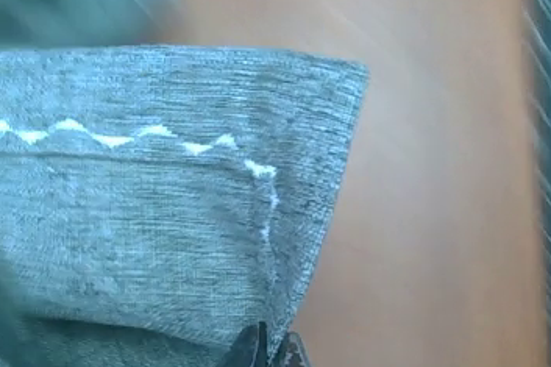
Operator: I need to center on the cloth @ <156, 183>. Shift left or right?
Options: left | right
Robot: left
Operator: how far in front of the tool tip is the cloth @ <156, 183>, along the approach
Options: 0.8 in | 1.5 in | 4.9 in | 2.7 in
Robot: 1.5 in
